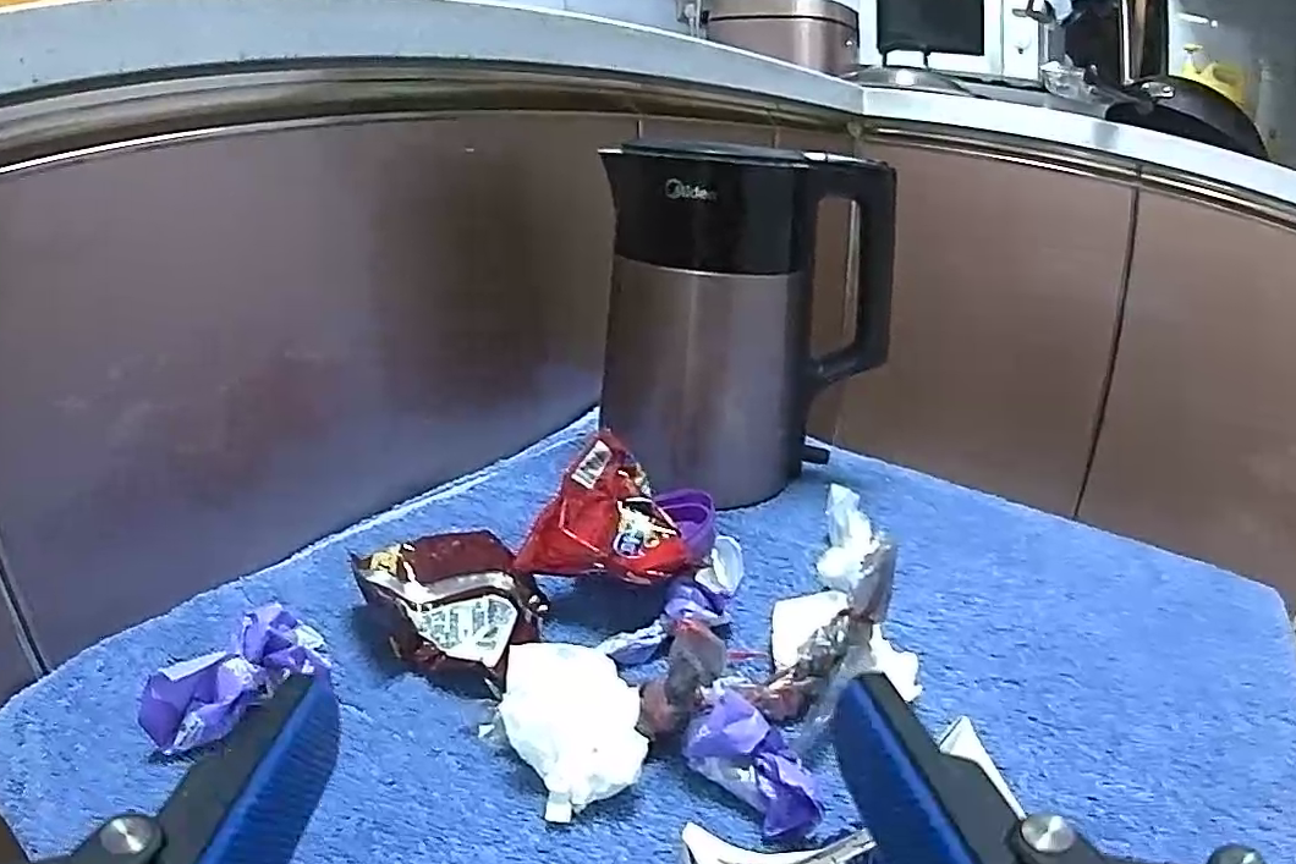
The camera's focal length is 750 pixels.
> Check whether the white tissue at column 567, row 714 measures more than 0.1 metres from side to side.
no
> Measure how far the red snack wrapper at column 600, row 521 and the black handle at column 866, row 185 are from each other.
0.286 metres
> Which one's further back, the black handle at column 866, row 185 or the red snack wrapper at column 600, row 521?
the black handle
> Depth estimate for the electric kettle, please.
0.481 metres
